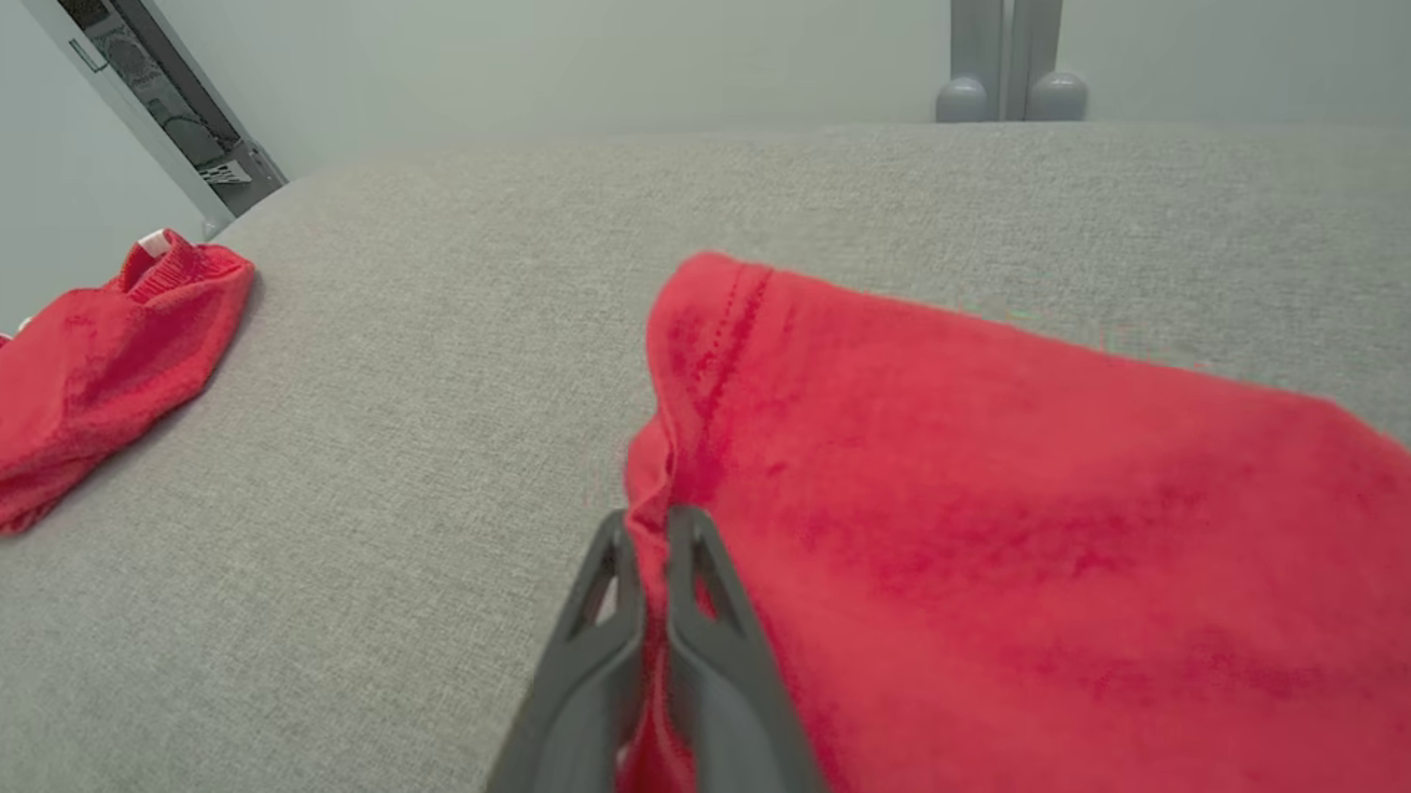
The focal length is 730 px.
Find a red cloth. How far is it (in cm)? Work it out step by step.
Location: (21, 409)
Opposite edges: (47, 306), (125, 444)
Size in the image = √((125 - 47)² + (444 - 306)²) = 159 px
Actual size ≈ 7.9 cm
Distance = focal length × actual size / size in the image = 730 × 7.9 / 159 = 36.3 cm
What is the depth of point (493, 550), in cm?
24.7
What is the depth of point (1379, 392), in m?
0.18
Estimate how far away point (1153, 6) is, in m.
0.48
